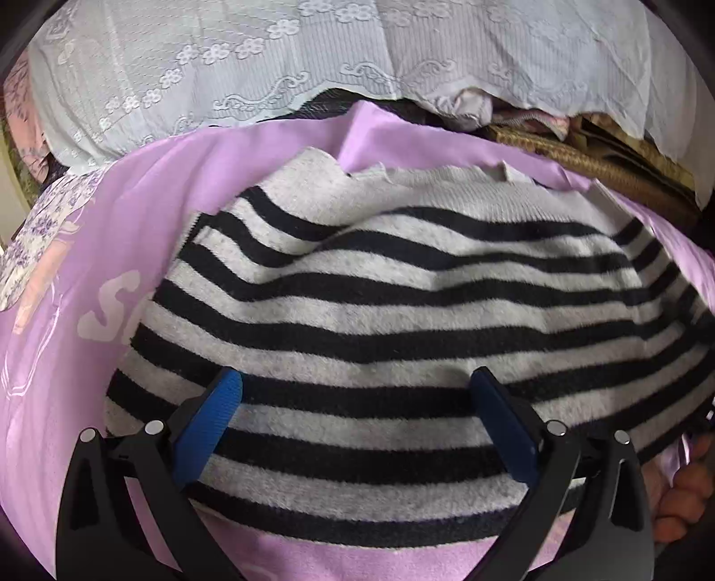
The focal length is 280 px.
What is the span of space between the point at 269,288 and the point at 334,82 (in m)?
0.375

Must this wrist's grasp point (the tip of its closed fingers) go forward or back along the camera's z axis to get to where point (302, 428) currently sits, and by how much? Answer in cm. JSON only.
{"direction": "back", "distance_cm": 3.1}

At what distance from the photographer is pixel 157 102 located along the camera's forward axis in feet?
1.055

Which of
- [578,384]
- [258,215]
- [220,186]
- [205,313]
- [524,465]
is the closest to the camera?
[524,465]

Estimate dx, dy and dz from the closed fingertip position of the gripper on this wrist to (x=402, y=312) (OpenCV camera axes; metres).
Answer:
(0.024, -0.026, 0.002)

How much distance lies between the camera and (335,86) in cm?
33.8

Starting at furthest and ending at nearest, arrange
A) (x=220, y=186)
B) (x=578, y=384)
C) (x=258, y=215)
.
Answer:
1. (x=220, y=186)
2. (x=258, y=215)
3. (x=578, y=384)

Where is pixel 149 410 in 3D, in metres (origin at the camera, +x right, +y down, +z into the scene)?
(-0.099, 0.056, 0.095)

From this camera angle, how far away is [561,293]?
0.425 feet

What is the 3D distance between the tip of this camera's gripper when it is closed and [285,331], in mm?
37

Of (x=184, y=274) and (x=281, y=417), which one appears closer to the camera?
(x=281, y=417)

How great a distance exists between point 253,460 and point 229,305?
87mm

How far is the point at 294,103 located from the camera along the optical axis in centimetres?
36.3

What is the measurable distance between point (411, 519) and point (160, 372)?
0.427ft

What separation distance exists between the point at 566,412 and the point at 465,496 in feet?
0.192

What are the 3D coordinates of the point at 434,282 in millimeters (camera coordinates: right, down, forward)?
(44, -6, 147)

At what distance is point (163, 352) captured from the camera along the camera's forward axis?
0.372 ft

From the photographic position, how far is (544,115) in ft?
0.935

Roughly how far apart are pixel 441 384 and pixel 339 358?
0.153ft

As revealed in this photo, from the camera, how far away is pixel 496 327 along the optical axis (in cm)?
11.8

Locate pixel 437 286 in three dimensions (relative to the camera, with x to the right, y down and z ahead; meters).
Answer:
(0.045, -0.004, 0.145)

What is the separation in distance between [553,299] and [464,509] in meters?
0.120

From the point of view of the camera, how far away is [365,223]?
0.153 m

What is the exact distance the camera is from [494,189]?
0.583 ft

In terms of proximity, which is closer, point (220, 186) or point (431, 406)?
point (431, 406)

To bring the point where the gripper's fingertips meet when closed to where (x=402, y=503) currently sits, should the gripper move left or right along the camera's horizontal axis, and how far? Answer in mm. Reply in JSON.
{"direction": "right", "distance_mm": 18}

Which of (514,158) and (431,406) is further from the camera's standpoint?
(514,158)
